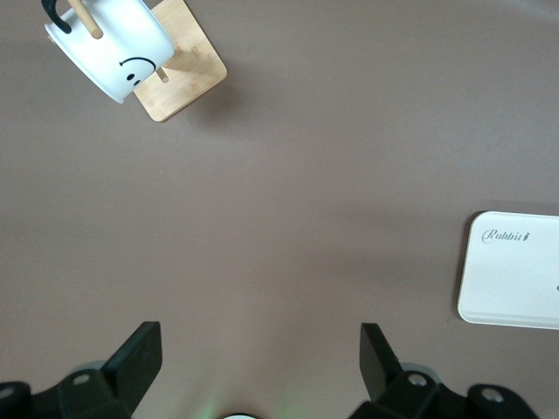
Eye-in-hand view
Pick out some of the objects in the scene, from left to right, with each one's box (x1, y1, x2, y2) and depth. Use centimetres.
- white mug: [41, 0, 174, 103]; 33.1 cm
- wooden mug rack: [134, 0, 227, 122]; 59.5 cm
- white rectangular box: [458, 212, 559, 329]; 64.3 cm

